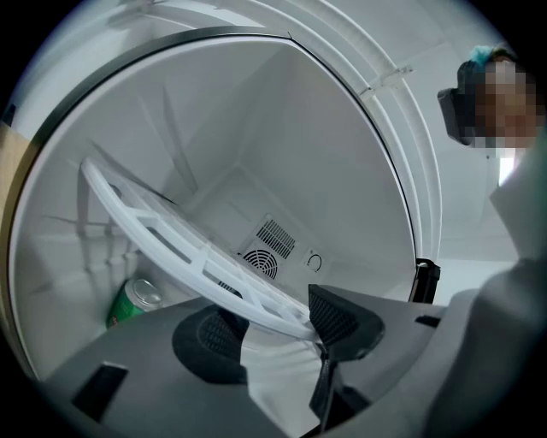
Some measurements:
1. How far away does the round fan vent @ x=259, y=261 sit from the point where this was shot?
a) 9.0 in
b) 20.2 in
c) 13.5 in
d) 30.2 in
a
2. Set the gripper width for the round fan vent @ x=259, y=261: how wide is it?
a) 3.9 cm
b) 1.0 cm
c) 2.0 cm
a
